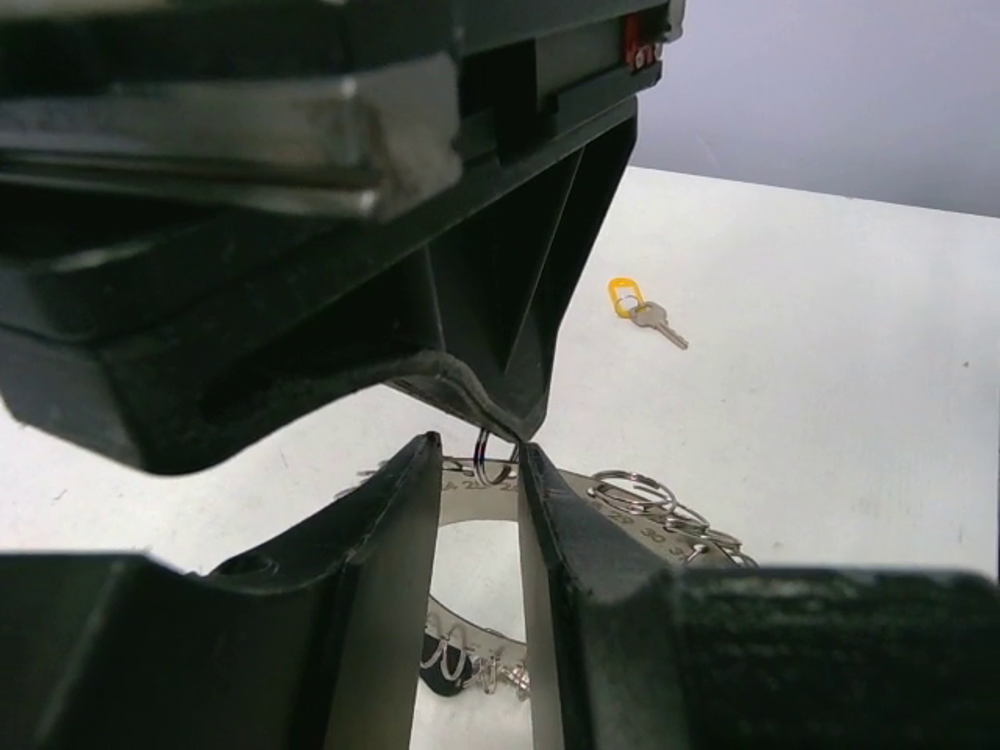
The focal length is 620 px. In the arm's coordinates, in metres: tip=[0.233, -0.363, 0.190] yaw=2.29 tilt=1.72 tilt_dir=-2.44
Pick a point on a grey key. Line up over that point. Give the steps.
Grey key: pixel (650, 316)
Going straight down, the gripper lands at: (526, 720)
Gap right in the picture ≈ 0.098 m
Gap up in the picture ≈ 0.269 m
Picture right, in the arm's axes = (cos(yaw), sin(yaw)) = (cos(2.29), sin(2.29)) = (-0.659, 0.752)
Picture up, in the arm's axes = (-sin(yaw), cos(yaw)) = (-0.752, -0.659)
Move = gap right × picture right + gap up × picture up = 0.098 × (-0.659, 0.752) + 0.269 × (-0.752, -0.659) = (-0.267, -0.104) m
Target = tip + move = (0.233, -0.363) + (-0.267, -0.104) = (-0.034, -0.467) m
Distance to move = √((-0.267)² + (-0.104)²) = 0.287 m
Lined up to begin with (within 0.02 m)? 0.287 ≥ 0.02, so no
